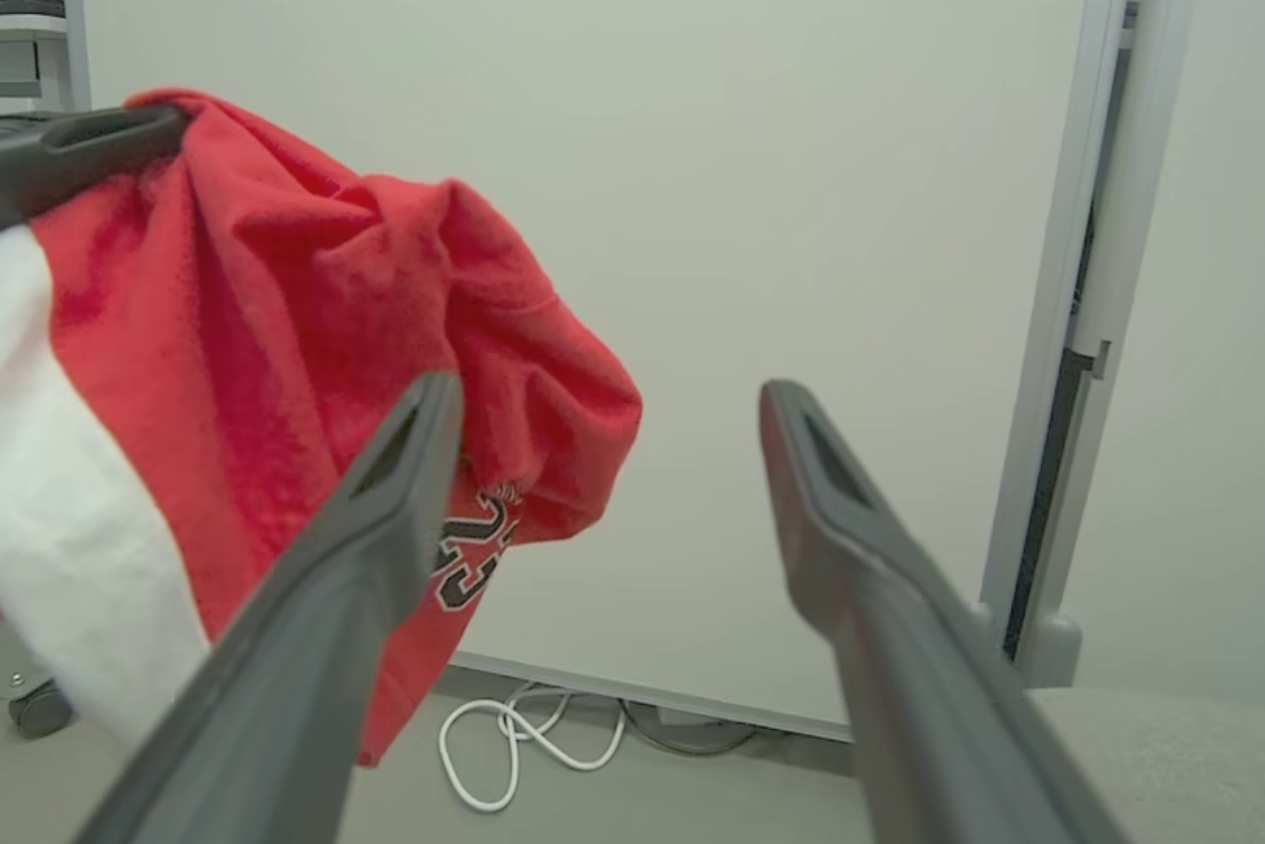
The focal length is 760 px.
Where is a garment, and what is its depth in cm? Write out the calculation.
Position in the image: (80, 425)
Edge pixels: (61, 682), (315, 148)
Size in pixels = sqrt((315 - 61)^2 + (682 - 148)^2) = 591 px
Physical size: about 11.1 cm
Distance from the camera = focal length * physical size / size in pixels = 760 * 11.1 / 591 = 14.3 cm
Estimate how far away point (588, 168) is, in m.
0.703
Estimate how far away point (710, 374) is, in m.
0.724
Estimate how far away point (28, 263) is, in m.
0.147
